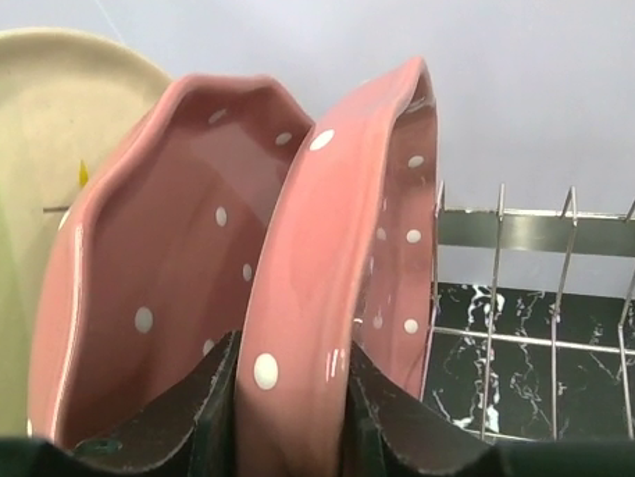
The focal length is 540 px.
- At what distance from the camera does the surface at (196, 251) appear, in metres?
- 0.172m from the camera.
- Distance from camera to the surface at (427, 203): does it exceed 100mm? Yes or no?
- yes
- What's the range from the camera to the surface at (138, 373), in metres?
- About 0.139m from the camera.
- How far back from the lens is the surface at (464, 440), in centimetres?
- 7.5cm or so.
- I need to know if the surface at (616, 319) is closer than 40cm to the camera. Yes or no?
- no
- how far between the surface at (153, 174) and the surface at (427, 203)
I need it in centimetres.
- It's about 14.3cm.
